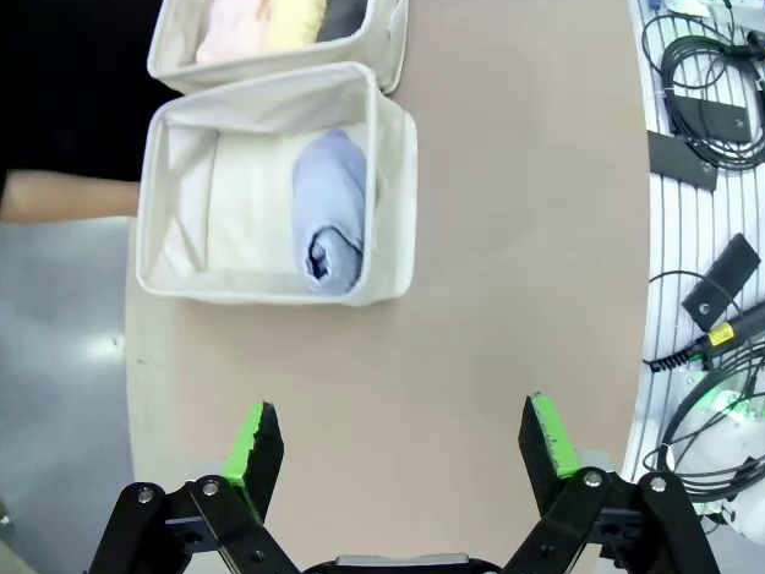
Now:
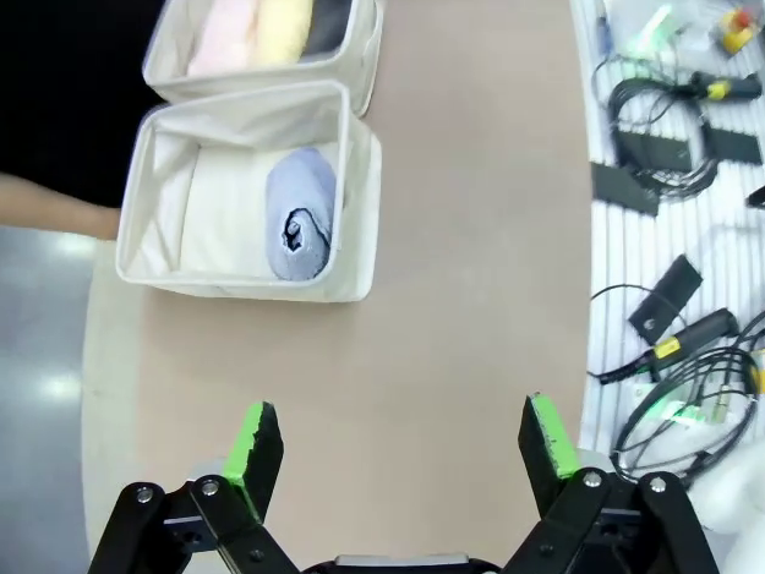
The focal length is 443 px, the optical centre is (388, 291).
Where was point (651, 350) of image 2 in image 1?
[705, 337]
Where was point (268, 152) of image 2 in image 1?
[293, 136]
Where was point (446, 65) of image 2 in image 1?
[483, 29]
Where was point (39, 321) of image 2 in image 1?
[80, 297]
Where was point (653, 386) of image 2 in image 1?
[704, 374]
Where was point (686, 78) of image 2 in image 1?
[742, 38]
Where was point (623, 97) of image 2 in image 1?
[677, 57]
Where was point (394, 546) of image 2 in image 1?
[437, 543]
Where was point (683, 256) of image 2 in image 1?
[740, 235]
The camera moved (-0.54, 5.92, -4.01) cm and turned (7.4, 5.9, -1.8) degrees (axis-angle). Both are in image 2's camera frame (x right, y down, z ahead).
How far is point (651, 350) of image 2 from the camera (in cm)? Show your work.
Match in image 1: (705, 337)
Lens distortion: too large to triangulate
Depth by eye ≈ 59.4 cm
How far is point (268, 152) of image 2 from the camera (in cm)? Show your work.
Match in image 1: (293, 136)
Lens distortion: too large to triangulate
Depth by eye ≈ 56.4 cm
